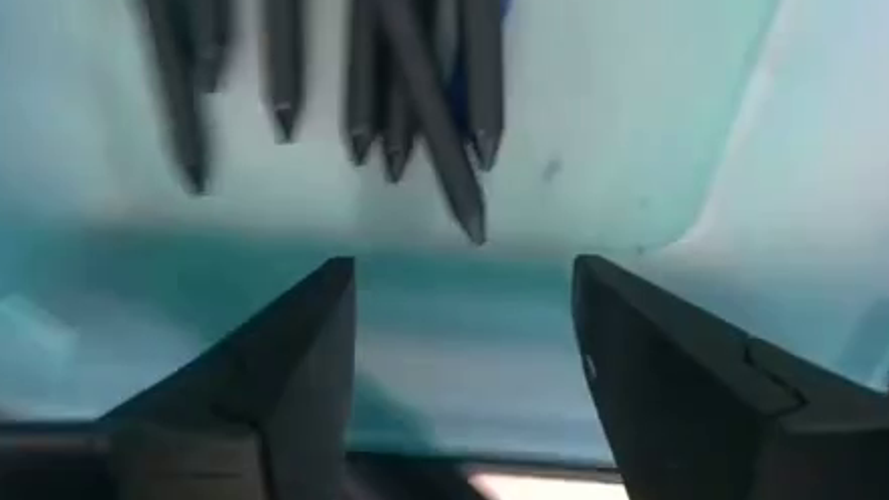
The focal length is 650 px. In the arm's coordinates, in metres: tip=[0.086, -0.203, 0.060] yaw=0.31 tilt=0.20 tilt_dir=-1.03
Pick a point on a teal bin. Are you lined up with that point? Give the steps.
Teal bin: at (777, 29)
Spot straight below the gripper: (439, 127)
Error right in the picture ≈ 0.083 m
Error up in the picture ≈ 0.021 m
Picture right, in the arm's axes = (cos(yaw), sin(yaw)) = (cos(0.31), sin(0.31)) = (0.952, 0.305)
Picture up, in the arm's axes = (-sin(yaw), cos(yaw)) = (-0.305, 0.952)
Move = error right × picture right + error up × picture up = 0.083 × (0.952, 0.305) + 0.021 × (-0.305, 0.952) = (0.073, 0.045) m
Goal = tip + move = (0.086, -0.203) + (0.073, 0.045) = (0.159, -0.158) m
Distance to move = √(0.073² + 0.045²) = 0.086 m
Lined up (within 0.02 m)? 0.086 ≥ 0.02, so no
